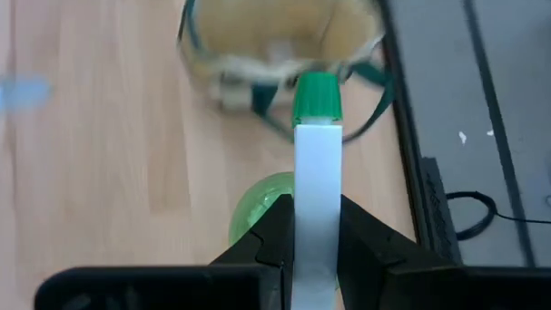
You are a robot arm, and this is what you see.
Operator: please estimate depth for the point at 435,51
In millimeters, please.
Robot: About 1521 mm
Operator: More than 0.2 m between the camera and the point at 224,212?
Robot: Yes
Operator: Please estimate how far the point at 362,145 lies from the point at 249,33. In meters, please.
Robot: About 0.220 m
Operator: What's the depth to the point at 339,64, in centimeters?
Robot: About 30.6 cm
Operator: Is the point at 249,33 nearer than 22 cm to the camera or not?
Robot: No
